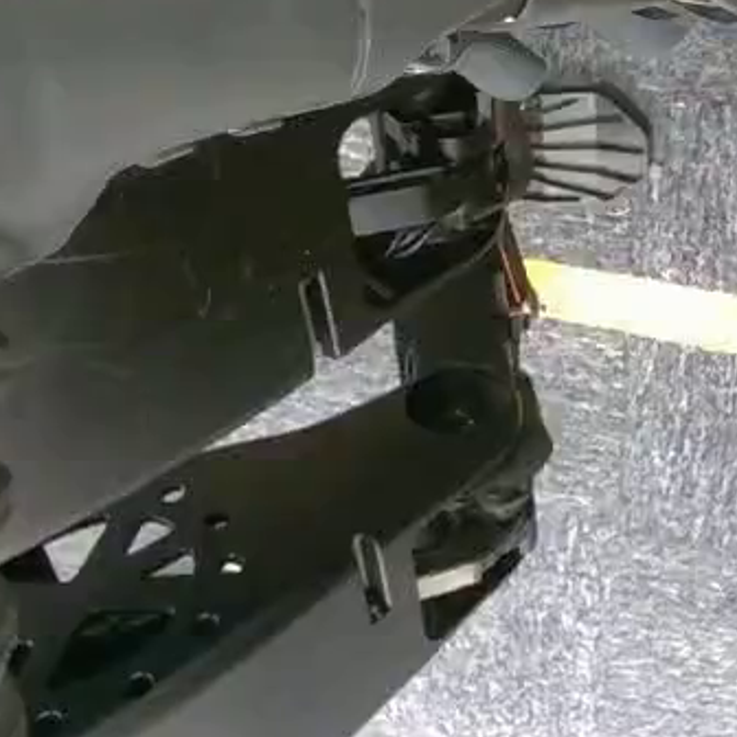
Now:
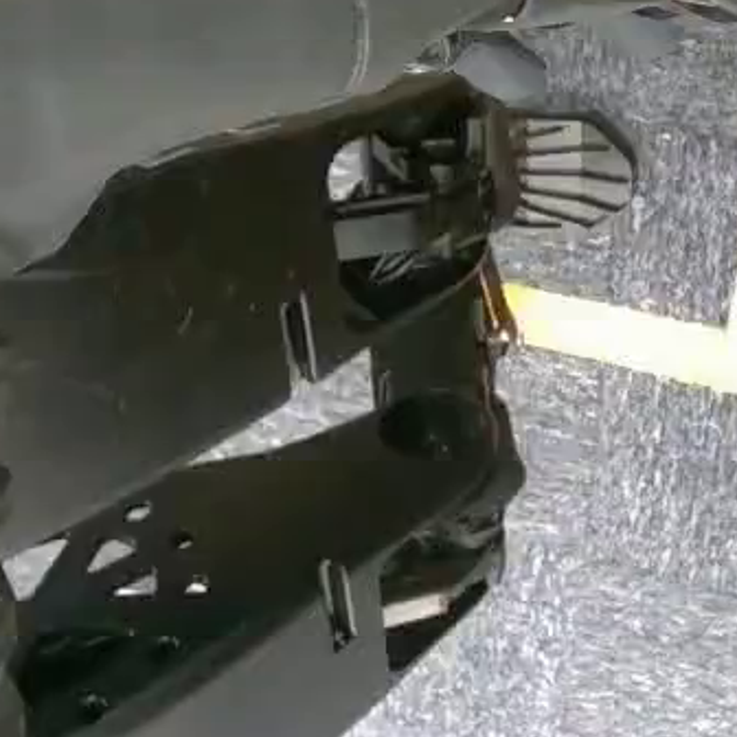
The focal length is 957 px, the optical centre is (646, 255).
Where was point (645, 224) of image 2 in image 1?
[664, 194]
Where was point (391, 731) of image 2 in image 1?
[437, 704]
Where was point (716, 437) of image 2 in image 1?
out of view
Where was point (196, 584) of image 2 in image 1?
[230, 563]
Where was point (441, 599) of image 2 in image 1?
[475, 569]
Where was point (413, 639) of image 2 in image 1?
[448, 609]
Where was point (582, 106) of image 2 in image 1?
[594, 78]
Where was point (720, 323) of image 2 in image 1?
out of view
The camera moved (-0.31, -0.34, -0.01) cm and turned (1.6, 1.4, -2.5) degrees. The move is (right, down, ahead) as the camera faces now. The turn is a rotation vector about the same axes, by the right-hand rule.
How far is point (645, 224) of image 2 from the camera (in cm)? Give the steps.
Same point in image 1: (664, 194)
Lens distortion: small
Corrected for the turn = (664, 194) rotated by (-1.6, -1.4, 2.5) degrees = (643, 221)
Disparity in y = 221 - 224 = -3 px, too small to triangulate
Depth by eye ≈ 82.1 cm
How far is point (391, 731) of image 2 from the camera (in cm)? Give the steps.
Same point in image 1: (437, 704)
Lens distortion: small
Corrected for the turn = (437, 704) rotated by (-1.6, -1.4, 2.5) degrees = (389, 730)
Disparity in x = 389 - 391 = -2 px, too small to triangulate
Depth by eye ≈ 132.3 cm
